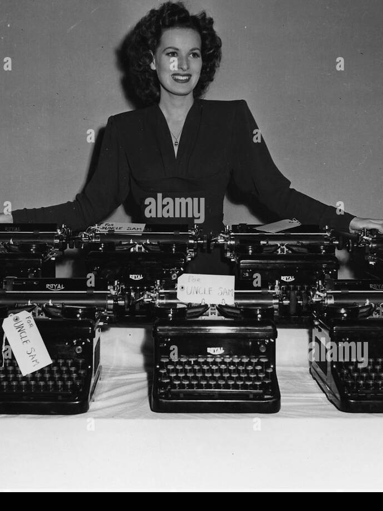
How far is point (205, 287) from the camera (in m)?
1.893
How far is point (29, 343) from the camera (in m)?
1.851
